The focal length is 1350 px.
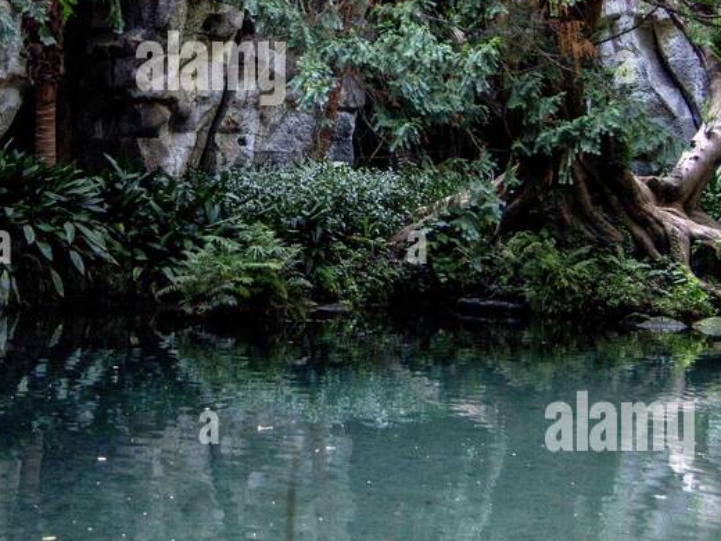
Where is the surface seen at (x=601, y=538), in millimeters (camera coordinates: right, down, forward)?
(1077, 1205, 6476)

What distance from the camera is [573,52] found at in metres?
15.3

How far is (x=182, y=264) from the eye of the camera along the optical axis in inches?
588

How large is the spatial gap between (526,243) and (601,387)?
5305mm

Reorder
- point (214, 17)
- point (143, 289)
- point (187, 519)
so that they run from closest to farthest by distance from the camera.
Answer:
point (187, 519), point (143, 289), point (214, 17)

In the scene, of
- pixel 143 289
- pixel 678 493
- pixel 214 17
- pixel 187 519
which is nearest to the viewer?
pixel 187 519

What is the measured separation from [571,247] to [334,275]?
2805 mm

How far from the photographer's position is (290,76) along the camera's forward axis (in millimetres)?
19420

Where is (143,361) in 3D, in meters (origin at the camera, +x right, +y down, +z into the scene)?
(-1.83, 0.77, 11.44)

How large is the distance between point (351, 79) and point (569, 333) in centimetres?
590

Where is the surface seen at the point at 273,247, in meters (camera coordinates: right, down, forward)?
(-0.95, -0.25, 14.90)

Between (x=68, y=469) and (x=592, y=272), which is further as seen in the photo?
(x=592, y=272)

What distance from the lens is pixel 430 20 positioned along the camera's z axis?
14.7 m

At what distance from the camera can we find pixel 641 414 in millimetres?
9916

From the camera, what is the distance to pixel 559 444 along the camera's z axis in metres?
8.73

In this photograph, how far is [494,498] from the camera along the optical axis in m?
7.22

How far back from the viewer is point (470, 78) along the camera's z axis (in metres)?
13.7

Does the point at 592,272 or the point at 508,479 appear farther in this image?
the point at 592,272

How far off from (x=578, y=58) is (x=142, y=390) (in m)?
7.42

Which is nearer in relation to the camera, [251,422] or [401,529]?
[401,529]

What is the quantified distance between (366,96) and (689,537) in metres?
16.0

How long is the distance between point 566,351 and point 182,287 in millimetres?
4031

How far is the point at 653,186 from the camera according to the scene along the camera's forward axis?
17312 millimetres
